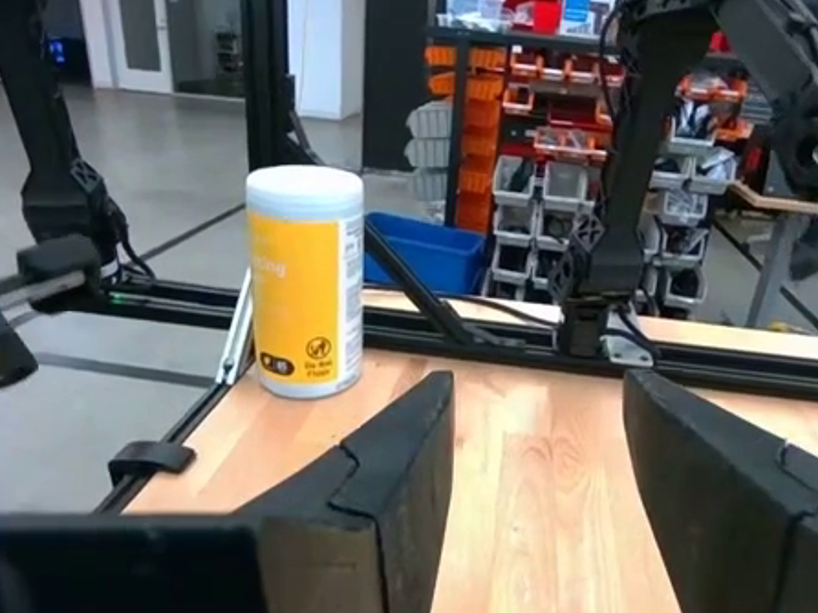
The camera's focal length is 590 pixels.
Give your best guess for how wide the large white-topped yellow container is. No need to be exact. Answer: 10 cm
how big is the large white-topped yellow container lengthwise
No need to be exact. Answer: 22 cm
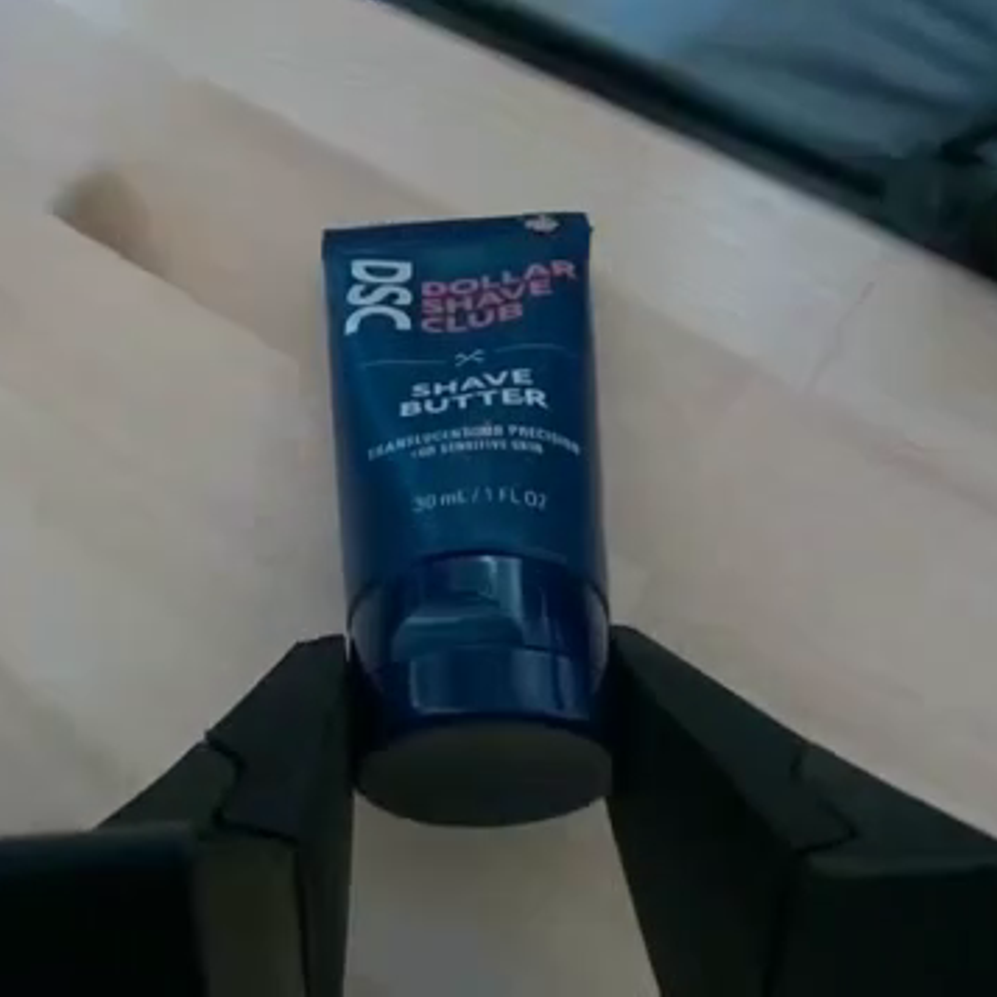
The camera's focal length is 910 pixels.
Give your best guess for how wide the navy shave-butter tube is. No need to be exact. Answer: 3 cm
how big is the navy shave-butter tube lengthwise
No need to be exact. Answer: 8 cm
